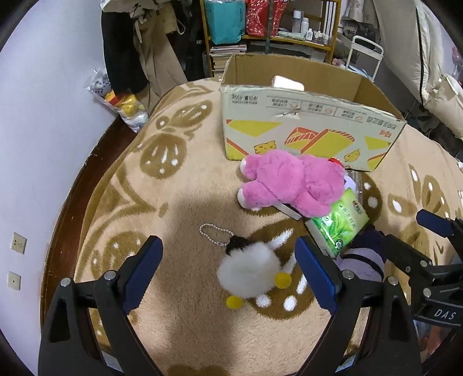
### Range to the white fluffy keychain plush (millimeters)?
Approximately 140mm.

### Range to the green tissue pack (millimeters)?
Approximately 165mm.

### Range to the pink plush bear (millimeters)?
Approximately 160mm.

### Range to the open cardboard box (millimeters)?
Approximately 178mm.

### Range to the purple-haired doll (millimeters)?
Approximately 141mm.

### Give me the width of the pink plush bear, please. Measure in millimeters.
roughly 52mm

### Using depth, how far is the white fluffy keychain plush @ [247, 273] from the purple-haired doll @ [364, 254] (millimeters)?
The distance is about 130mm.

